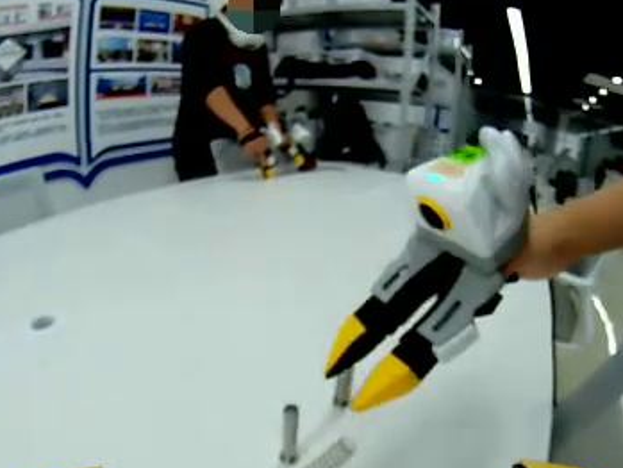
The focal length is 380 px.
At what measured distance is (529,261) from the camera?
0.795ft

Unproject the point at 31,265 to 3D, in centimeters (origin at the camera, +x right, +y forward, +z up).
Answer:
(-54.4, 59.0, -3.7)

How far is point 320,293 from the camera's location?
1.793ft

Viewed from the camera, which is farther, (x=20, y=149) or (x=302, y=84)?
(x=302, y=84)

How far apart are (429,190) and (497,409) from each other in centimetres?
25.4

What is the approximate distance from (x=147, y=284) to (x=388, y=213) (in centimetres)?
68.4

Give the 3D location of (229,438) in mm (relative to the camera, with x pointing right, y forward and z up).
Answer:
(-70, 282, -172)

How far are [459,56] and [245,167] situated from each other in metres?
2.542

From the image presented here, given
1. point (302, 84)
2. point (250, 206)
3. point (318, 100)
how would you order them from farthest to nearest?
point (318, 100)
point (302, 84)
point (250, 206)

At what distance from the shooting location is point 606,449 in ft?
0.719

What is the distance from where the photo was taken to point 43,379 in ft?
1.033

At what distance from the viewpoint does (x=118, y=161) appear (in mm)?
2215

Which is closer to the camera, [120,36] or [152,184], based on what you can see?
[120,36]

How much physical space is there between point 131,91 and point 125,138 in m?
0.312

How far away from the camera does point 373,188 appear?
1348 millimetres

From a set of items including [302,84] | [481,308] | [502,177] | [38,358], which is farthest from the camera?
[302,84]

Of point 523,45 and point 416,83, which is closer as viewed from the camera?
point 416,83

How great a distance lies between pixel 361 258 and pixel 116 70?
7.066 feet

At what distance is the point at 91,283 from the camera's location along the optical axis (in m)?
0.537

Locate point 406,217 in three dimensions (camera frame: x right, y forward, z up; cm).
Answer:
(25.5, 100.8, 5.0)

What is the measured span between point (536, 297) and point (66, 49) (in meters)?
2.425

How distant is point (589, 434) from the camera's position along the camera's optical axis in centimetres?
24.9

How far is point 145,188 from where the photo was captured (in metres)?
2.454
